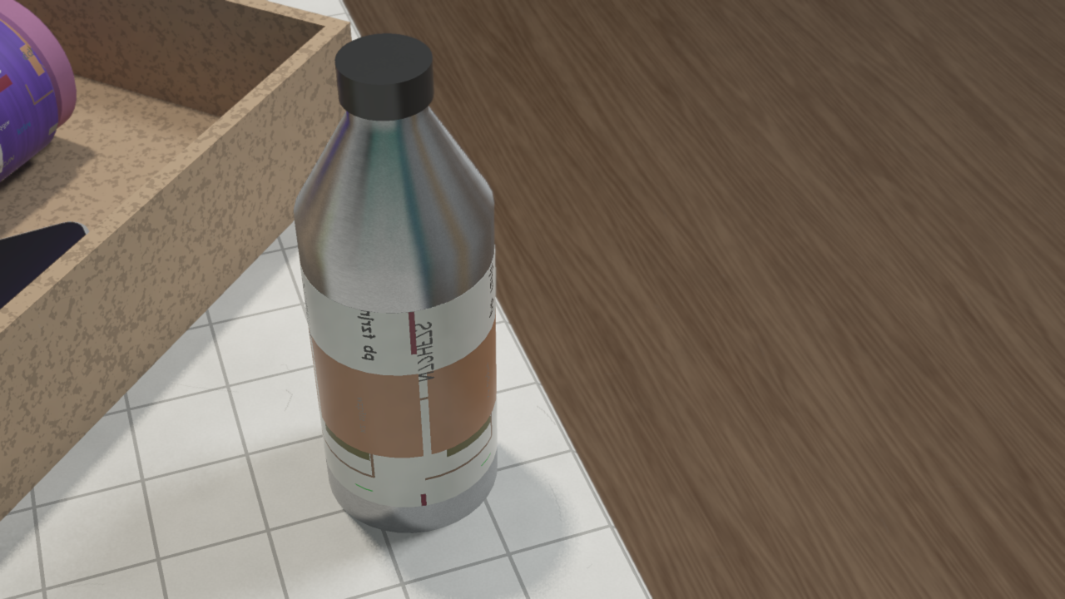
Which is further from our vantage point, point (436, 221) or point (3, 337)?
point (3, 337)

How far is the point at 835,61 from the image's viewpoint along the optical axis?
242.6 centimetres

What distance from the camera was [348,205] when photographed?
0.438 m

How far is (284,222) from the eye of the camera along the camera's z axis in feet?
2.167

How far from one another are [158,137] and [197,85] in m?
0.034

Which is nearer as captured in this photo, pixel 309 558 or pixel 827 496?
pixel 309 558

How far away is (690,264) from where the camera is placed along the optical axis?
2.003 meters

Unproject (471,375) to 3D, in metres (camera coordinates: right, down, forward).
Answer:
(-0.021, 0.027, 0.486)

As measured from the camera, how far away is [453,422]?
49.3 centimetres

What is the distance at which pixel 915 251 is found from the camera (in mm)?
2030

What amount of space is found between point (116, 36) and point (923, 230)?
61.50 inches

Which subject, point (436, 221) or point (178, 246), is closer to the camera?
point (436, 221)

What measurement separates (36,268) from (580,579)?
29.0cm

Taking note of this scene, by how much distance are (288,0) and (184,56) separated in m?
0.131

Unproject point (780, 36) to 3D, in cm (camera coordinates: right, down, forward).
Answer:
(44.3, -47.1, 248.9)

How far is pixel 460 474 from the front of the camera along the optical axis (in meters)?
0.513

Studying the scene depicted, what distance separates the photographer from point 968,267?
2.004 m
